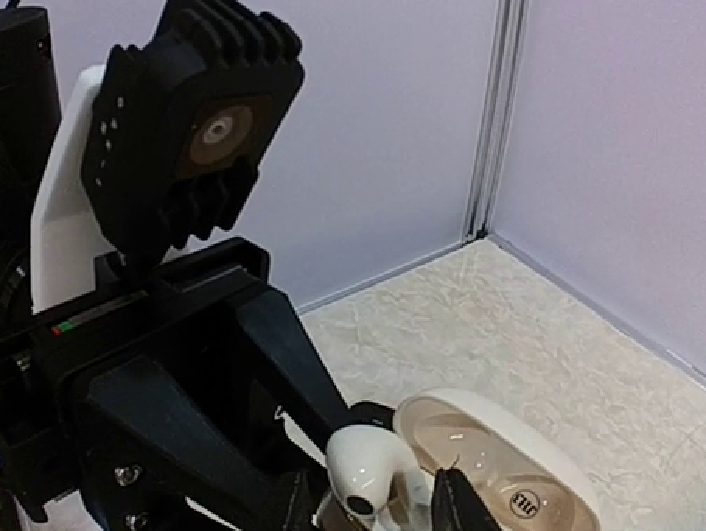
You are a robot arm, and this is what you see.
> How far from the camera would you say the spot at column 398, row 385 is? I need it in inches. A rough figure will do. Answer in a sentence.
The camera sees the spot at column 398, row 385 at a depth of 22 in.
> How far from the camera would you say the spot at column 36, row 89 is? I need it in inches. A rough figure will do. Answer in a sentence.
The camera sees the spot at column 36, row 89 at a depth of 6 in.
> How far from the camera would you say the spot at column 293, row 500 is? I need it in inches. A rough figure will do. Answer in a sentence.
The camera sees the spot at column 293, row 500 at a depth of 3 in.
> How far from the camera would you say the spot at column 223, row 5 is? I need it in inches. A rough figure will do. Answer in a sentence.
The camera sees the spot at column 223, row 5 at a depth of 4 in.
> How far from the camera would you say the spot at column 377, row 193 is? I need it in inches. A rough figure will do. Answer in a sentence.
The camera sees the spot at column 377, row 193 at a depth of 27 in.
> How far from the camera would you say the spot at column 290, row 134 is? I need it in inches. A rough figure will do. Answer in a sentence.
The camera sees the spot at column 290, row 134 at a depth of 22 in.
